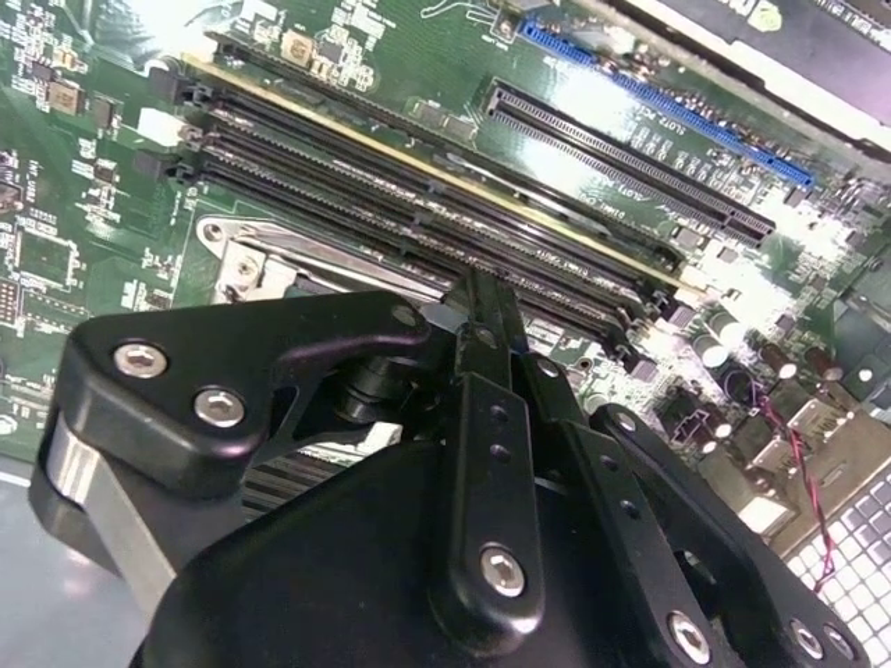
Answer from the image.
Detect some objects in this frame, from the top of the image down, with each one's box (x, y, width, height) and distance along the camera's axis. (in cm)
- green motherboard: [0, 0, 891, 459], 15.4 cm
- red wire: [760, 397, 75, 196], 17.1 cm

